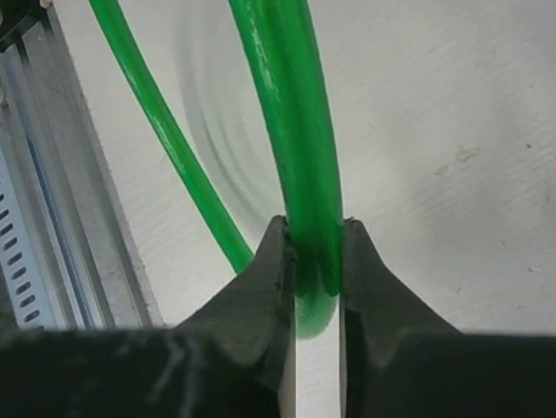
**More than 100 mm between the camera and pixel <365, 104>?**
Yes.

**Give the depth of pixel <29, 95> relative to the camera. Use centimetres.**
Along the camera's viewing axis, pixel <29, 95> is 40.1 cm out.

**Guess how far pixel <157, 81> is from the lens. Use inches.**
The depth of pixel <157, 81> is 13.3 in.

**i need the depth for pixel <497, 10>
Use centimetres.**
Along the camera's viewing axis, pixel <497, 10> is 23.7 cm out.

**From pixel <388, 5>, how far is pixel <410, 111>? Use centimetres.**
The distance separating pixel <388, 5> and pixel <410, 111> is roughly 5.4 cm.

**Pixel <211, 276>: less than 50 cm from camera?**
Yes.

